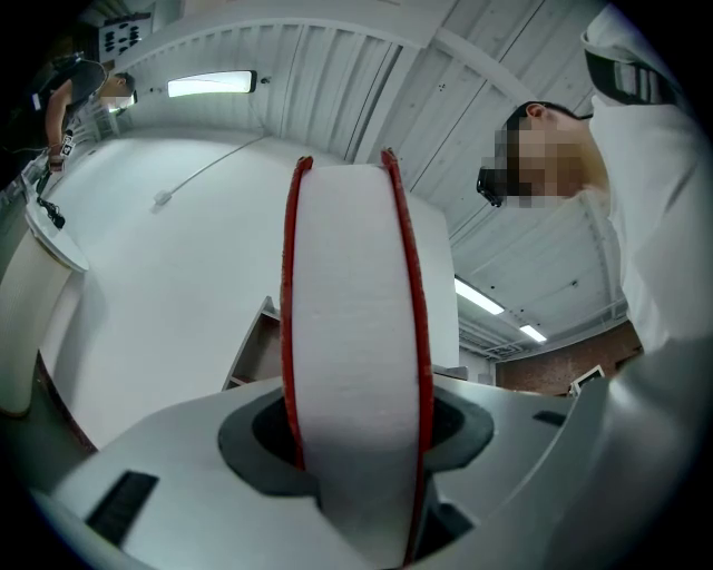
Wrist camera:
Query: For the surface at (290, 334) and the surface at (474, 357), which is farther from the camera?
Result: the surface at (474, 357)
Query: Which one is closer up, the surface at (403, 248) or the surface at (265, 178)?
Result: the surface at (403, 248)
Query: Can you tell how far the surface at (408, 257) is from the camera?
Result: 72 mm
Query: Give the depth of the red book at (350, 300) relative to the camera.
Result: 67 mm
